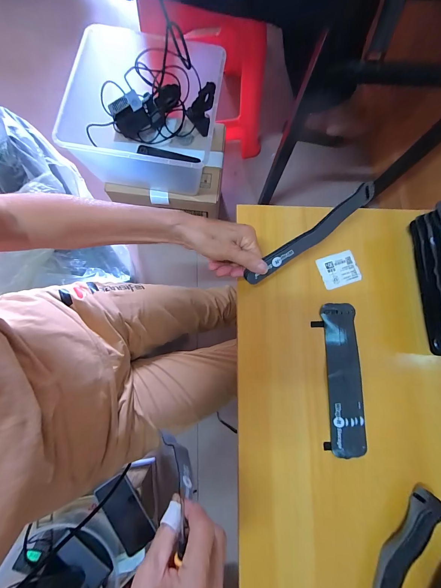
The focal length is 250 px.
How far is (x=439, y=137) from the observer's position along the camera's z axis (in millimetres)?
619

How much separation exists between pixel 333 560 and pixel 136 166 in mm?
749

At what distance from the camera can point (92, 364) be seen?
0.38m

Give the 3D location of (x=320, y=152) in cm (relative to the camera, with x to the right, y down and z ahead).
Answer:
(40.2, -57.2, 102.0)

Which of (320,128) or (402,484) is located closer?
(402,484)

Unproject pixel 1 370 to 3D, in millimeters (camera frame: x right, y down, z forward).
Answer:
(-211, 74, 244)

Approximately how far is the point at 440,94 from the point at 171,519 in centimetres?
124.0

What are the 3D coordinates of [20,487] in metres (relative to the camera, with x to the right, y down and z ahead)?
(-0.182, 0.177, 0.230)

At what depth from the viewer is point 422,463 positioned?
0.37m

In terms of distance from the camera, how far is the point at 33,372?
0.30 meters

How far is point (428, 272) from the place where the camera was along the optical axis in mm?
367

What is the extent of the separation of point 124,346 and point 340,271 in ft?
1.23

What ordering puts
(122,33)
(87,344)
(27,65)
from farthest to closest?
1. (27,65)
2. (122,33)
3. (87,344)

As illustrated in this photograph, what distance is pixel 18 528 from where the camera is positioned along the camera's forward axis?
22.8 cm

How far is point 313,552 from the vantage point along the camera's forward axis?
34.5 cm

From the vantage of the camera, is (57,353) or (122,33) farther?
(122,33)

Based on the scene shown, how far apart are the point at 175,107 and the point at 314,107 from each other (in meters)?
0.36

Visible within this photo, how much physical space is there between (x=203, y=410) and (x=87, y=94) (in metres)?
0.76

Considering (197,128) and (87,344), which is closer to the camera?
(87,344)

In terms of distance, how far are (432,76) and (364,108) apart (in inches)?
17.06

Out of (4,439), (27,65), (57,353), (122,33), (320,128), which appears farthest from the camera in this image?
(27,65)

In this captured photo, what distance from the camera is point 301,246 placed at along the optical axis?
0.32m

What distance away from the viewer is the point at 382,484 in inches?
14.41
